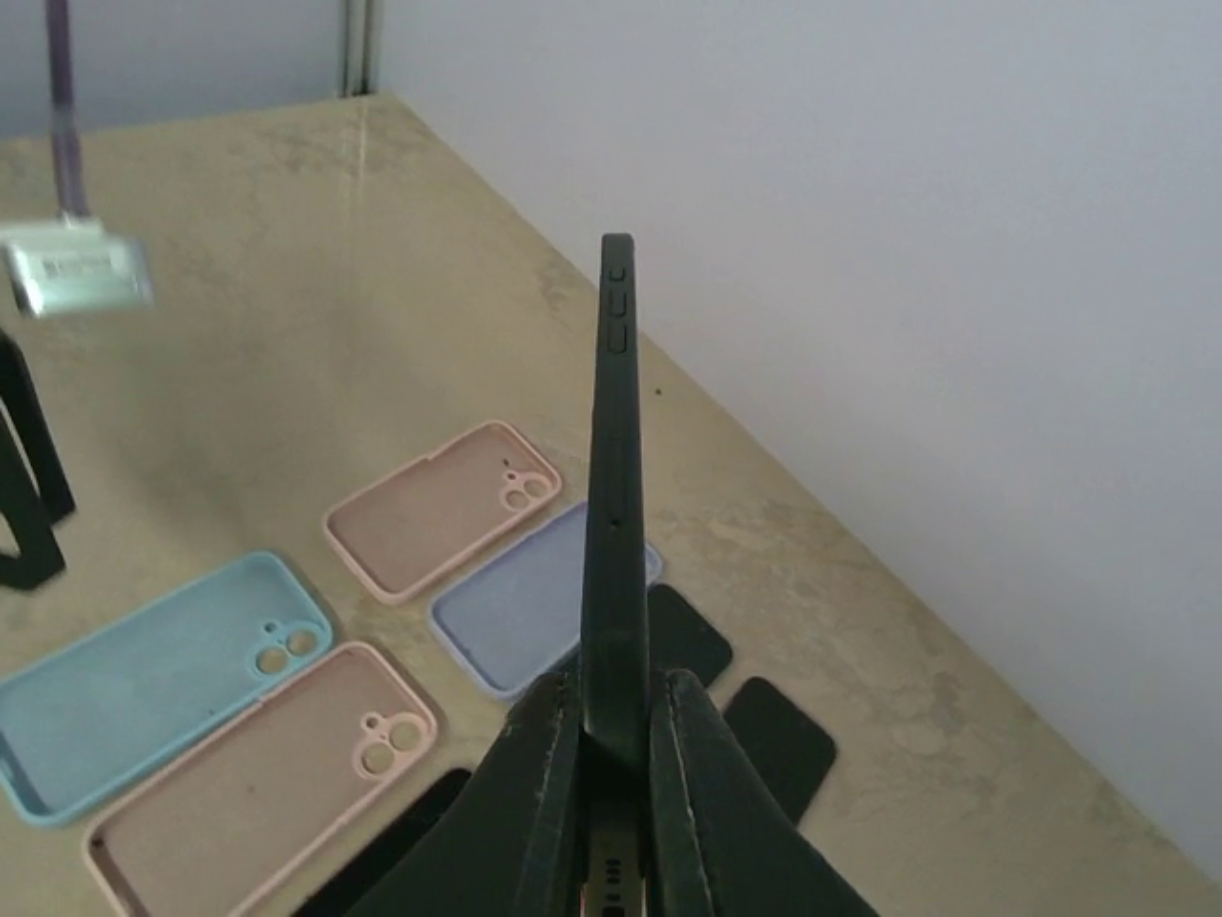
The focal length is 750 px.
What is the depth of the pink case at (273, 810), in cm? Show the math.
Actual size ≈ 7.7 cm
Edge pixels: (216, 732), (307, 856)
Size in the image = √((307 - 216)² + (856 - 732)²) = 154 px
Depth = focal length · actual size / size in the image = 750 · 7.7 / 154 = 37.5 cm
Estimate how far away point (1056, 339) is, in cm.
42.7
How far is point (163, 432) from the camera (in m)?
0.464
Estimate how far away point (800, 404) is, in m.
0.576
